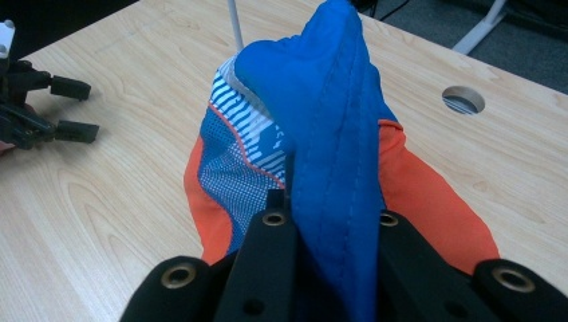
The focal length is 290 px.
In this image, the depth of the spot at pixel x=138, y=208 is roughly 30.2 cm.
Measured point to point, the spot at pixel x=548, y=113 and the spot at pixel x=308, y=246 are 41.7 cm apart.
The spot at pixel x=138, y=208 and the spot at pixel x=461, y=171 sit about 34.2 cm from each other.
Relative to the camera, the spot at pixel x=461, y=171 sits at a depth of 30.7 cm.
